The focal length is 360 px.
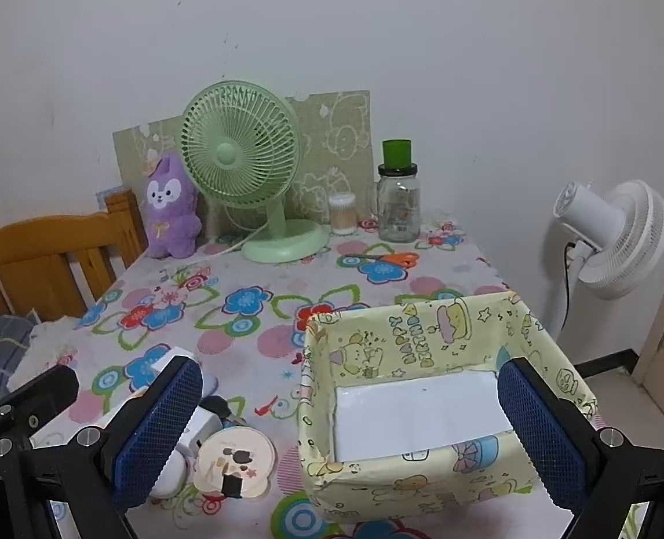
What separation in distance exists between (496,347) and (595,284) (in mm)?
498

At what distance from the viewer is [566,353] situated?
1010 mm

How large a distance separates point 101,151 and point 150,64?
243 millimetres

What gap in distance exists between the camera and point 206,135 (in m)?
0.501

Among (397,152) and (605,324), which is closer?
(397,152)

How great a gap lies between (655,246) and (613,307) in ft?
1.856

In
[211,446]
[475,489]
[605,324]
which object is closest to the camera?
[475,489]

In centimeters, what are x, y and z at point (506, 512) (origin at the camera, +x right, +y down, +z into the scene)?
(13.1, 18.9, 20.3)

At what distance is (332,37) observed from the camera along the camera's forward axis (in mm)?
603

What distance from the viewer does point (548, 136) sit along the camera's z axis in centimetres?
68.2

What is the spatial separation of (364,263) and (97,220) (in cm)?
65.1

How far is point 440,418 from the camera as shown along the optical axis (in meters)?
0.296

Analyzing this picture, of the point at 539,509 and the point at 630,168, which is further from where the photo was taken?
the point at 630,168

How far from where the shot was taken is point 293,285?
55.8 cm

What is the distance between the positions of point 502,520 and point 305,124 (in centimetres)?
71.7

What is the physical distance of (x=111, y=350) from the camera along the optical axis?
0.436m

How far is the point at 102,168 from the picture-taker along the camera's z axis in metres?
0.714

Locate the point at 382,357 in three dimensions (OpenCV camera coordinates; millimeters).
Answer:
(46, 81, 321)

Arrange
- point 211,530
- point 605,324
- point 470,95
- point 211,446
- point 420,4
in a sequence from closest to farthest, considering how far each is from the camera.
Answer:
point 211,530
point 211,446
point 420,4
point 470,95
point 605,324

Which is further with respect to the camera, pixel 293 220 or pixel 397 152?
pixel 293 220

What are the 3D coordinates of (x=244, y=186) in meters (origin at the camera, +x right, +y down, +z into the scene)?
(-0.139, -0.129, 0.540)

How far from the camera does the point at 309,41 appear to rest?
0.607 meters

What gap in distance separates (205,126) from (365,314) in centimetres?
39.3
